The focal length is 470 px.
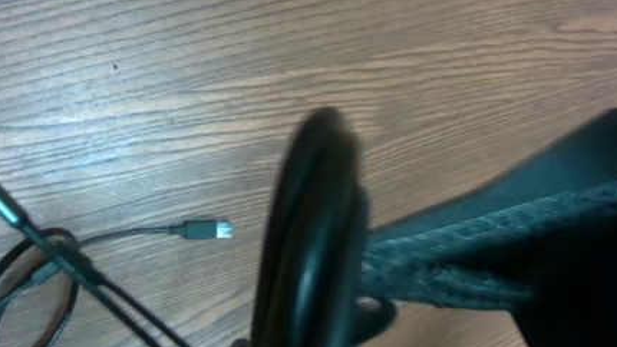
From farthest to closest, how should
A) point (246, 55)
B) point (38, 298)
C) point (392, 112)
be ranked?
point (392, 112) > point (246, 55) > point (38, 298)

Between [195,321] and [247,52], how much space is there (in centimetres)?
22.3

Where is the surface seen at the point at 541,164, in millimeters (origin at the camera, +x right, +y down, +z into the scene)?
(50, -2, 104)

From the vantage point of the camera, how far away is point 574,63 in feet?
1.94

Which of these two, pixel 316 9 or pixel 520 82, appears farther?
pixel 520 82

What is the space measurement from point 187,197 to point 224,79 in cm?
10.1

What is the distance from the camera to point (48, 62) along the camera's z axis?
0.32 meters

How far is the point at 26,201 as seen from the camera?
1.001ft

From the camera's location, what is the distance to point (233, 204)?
0.38m

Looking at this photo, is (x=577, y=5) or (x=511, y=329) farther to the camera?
(x=577, y=5)

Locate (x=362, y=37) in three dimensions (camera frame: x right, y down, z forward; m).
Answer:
(0.049, -0.126, 0.448)

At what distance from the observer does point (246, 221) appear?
1.247ft

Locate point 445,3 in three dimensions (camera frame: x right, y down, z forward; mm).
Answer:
(139, -174, 501)

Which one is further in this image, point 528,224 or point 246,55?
point 246,55

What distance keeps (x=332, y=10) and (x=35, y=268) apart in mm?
326

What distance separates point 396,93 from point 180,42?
211mm

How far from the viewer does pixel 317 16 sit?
1.399ft

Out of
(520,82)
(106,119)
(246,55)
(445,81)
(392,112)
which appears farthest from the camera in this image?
(520,82)

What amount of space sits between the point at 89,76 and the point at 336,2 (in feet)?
0.75

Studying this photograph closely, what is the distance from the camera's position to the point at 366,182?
1.440ft

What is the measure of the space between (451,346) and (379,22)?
1.078 feet

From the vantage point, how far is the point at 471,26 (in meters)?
0.52

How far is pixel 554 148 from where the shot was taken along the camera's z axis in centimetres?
10.6
